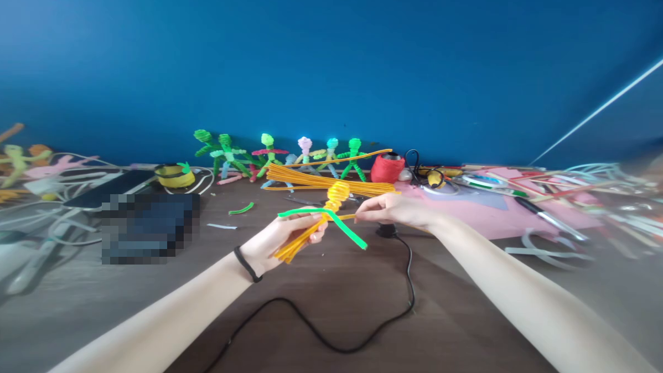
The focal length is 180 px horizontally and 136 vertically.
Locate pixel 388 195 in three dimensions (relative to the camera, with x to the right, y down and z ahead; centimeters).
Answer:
(8.7, 1.9, 27.4)

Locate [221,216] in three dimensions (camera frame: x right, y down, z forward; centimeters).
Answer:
(-20.9, 7.5, 32.3)

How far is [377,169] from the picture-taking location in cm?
42.5

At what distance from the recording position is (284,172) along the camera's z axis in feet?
1.331

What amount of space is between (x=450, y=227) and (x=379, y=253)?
115mm

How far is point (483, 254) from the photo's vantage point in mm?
209

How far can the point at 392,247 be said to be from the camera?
11.26 inches

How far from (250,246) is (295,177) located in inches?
9.70

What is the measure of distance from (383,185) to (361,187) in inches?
2.08

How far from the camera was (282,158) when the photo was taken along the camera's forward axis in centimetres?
43.0

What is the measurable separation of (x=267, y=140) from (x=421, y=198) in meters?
0.381

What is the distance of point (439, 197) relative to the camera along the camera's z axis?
1.345 feet

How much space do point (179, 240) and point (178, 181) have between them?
0.566ft

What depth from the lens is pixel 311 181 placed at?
0.411 m

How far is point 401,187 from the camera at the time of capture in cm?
44.2

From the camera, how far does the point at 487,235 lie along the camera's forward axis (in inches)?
13.14

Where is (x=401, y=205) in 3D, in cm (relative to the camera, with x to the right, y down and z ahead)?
(9.9, 3.6, 25.5)

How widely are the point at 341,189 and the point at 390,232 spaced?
160mm

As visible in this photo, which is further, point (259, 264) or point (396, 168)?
point (396, 168)
